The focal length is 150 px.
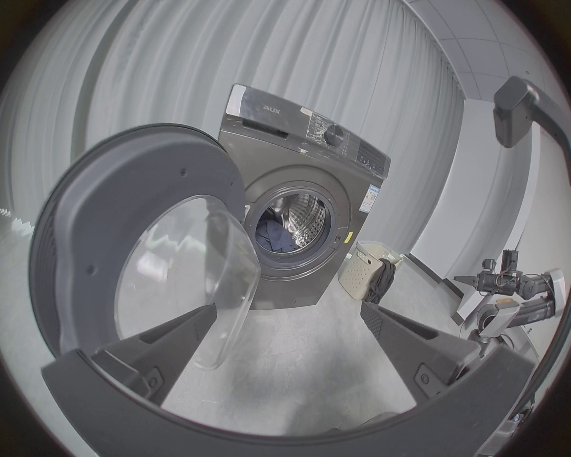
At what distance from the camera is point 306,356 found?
0.552 m

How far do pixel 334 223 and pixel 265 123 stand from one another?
40.6cm

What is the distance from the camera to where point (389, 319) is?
0.064 metres

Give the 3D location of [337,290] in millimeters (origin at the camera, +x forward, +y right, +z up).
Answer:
(1032, 380, -452)

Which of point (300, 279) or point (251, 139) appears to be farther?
point (300, 279)

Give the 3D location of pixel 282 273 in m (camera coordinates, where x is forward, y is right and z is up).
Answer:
(0.616, -0.013, -0.190)

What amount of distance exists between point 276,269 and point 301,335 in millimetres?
375

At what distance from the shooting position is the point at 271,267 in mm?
583

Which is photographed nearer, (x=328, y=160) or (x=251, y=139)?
(x=251, y=139)

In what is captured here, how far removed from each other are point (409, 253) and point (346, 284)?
1.913m

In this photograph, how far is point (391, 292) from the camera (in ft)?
3.798

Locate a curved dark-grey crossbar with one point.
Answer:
[285,447]

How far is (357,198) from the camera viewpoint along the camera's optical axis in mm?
532

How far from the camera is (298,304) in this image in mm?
767

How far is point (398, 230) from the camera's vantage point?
1652mm

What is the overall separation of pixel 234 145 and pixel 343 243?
0.545 meters

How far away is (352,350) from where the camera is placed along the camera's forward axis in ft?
2.023

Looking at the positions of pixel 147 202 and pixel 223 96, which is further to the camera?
pixel 223 96
